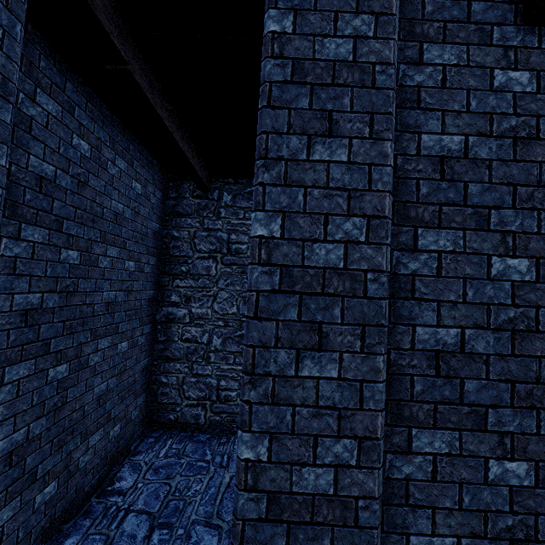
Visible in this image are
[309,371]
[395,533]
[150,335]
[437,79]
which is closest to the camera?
[309,371]

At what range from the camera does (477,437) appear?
2.01m

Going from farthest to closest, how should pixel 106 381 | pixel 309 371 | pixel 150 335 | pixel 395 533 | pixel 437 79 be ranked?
pixel 150 335 > pixel 106 381 > pixel 437 79 > pixel 395 533 > pixel 309 371

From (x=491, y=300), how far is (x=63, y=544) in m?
5.58

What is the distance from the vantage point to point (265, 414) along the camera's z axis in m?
1.83

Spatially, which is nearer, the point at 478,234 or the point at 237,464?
the point at 237,464

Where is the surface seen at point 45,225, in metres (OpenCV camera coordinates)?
(-2.64, -0.55, 3.17)

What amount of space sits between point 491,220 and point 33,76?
464cm

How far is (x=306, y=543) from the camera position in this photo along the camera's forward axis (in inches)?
70.1

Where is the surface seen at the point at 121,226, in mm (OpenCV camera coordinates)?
(-2624, -806, 4730)

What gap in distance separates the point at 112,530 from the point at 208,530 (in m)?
1.28

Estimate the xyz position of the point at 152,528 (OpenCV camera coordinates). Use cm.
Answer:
(-166, 353, 376)

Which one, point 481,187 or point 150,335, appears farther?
point 150,335

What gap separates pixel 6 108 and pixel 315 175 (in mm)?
2733

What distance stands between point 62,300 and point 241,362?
3878mm

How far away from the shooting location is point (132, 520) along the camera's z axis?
12.7ft

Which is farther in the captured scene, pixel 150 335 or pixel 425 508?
pixel 150 335

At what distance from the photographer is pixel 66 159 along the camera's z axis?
3434 mm

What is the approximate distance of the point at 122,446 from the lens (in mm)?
5195

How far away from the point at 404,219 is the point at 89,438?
529 centimetres

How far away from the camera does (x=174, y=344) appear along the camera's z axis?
20.9 ft

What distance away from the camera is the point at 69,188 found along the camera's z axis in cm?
350

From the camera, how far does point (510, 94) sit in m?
2.16
